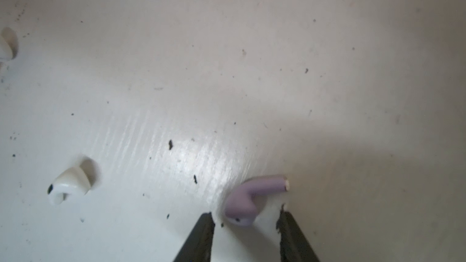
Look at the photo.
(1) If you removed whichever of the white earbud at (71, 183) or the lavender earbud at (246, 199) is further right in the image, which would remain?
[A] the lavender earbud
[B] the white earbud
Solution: B
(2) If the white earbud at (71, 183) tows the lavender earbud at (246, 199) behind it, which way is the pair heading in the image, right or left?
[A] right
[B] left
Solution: B
